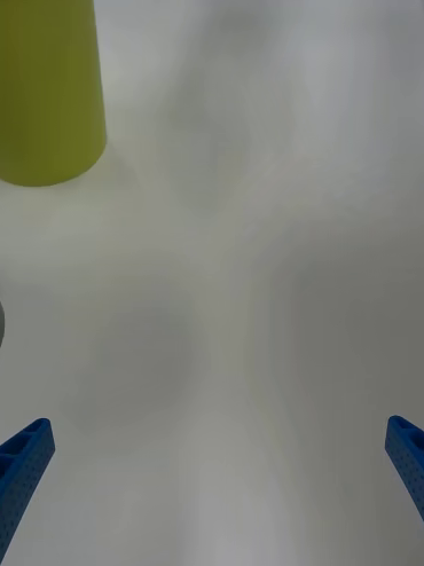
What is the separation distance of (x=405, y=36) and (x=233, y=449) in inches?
29.00

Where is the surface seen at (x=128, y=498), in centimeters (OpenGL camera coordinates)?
(-6.7, -17.5, -35.9)

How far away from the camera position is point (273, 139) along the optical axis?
23.75 inches

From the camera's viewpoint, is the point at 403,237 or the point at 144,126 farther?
the point at 144,126

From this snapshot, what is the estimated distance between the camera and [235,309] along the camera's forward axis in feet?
1.50

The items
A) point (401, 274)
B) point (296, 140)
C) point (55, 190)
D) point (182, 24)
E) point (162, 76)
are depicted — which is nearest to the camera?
point (401, 274)

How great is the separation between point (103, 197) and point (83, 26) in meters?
0.18

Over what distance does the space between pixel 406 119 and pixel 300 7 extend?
327 mm

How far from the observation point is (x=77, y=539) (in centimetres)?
34.2

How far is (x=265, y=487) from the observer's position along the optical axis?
0.36 m

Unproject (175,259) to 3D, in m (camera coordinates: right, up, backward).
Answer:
(-0.039, 0.025, -0.492)

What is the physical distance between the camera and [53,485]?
36.4 centimetres

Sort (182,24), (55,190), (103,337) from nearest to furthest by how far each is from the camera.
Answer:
1. (103,337)
2. (55,190)
3. (182,24)

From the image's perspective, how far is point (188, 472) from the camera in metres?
0.37

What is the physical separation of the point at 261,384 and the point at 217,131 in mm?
359

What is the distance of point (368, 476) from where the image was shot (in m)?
0.37

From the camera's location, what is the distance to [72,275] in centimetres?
48.0

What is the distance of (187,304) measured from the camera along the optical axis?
1.511 feet

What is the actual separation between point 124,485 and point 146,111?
1.586 ft

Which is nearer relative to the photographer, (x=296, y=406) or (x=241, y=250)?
(x=296, y=406)

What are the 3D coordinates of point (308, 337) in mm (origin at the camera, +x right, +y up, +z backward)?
(95, -54, -440)

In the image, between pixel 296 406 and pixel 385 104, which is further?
pixel 385 104
